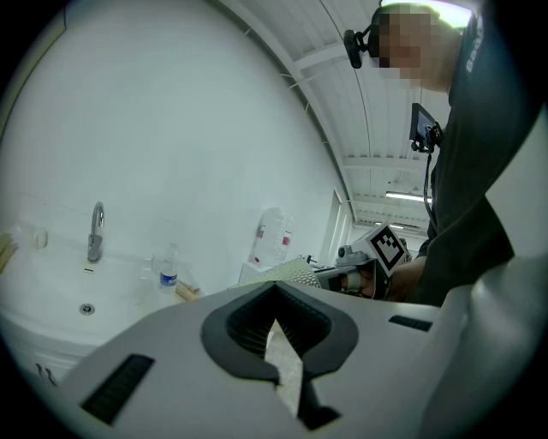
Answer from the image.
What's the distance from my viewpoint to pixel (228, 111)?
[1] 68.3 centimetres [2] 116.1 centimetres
1
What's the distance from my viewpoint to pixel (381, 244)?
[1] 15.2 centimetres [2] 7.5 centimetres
1
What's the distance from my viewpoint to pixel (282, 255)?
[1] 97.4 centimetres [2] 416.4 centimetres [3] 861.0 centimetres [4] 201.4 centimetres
1
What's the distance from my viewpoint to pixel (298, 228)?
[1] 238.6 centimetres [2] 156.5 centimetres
2
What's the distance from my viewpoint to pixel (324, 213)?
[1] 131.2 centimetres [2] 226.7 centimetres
2
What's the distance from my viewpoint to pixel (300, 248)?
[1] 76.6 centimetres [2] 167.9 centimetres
2
